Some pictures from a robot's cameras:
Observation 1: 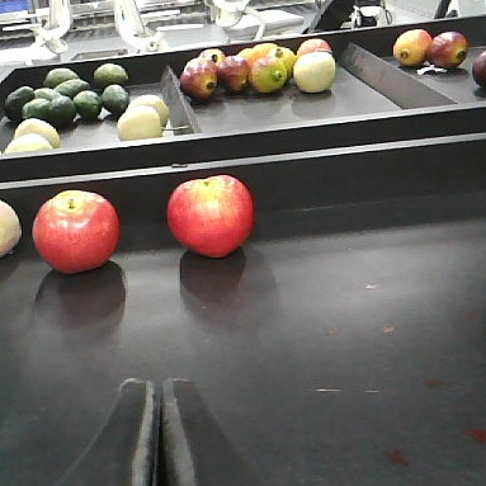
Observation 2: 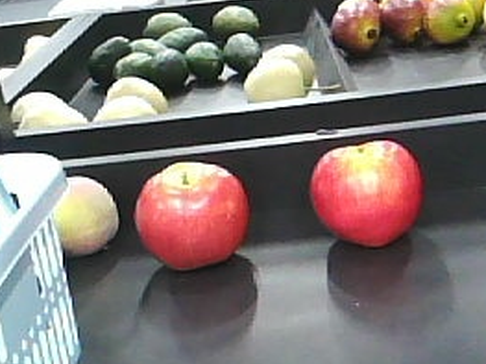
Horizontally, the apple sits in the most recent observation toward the right.
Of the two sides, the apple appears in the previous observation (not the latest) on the left.
